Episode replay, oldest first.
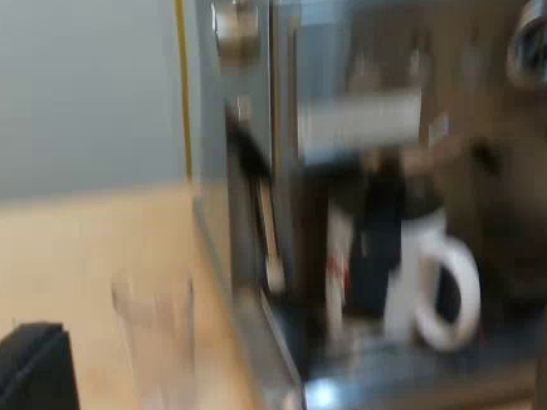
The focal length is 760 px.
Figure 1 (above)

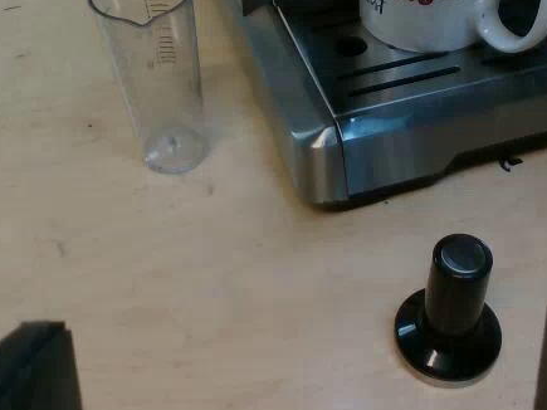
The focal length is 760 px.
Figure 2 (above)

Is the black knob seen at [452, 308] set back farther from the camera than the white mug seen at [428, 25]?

No.

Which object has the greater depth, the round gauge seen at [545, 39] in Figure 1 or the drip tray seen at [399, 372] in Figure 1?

The drip tray.

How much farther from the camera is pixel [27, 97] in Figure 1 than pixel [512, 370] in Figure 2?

72.0 centimetres.

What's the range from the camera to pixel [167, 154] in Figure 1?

117.4 centimetres.

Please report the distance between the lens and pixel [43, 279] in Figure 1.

68.4 centimetres.

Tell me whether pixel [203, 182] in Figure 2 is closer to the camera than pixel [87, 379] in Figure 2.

No.

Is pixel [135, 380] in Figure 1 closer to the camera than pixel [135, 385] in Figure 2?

No.

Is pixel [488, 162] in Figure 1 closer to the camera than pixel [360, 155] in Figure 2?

No.

